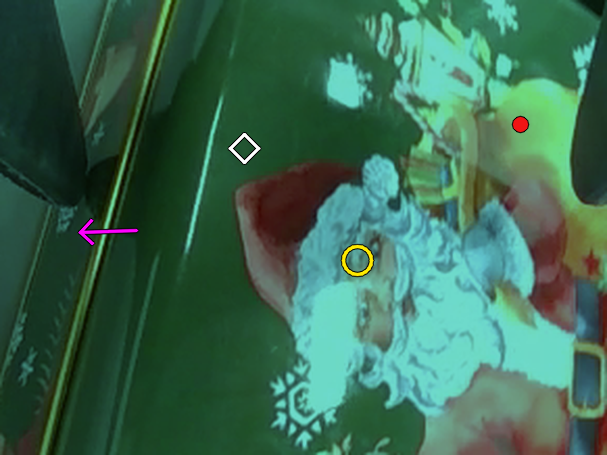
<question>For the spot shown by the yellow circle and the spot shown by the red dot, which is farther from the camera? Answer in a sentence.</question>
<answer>My answer is the spot shown by the red dot.</answer>
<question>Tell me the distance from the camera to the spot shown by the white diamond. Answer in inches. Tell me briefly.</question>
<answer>I'd say 5 in.</answer>
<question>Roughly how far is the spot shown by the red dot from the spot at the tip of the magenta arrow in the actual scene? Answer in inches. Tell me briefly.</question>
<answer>I get 3 in.</answer>
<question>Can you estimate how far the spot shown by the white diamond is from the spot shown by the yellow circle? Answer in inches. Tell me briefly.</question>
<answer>Just about 1 in.</answer>
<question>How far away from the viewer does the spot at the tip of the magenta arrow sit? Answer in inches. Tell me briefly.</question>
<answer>5 in or so.</answer>
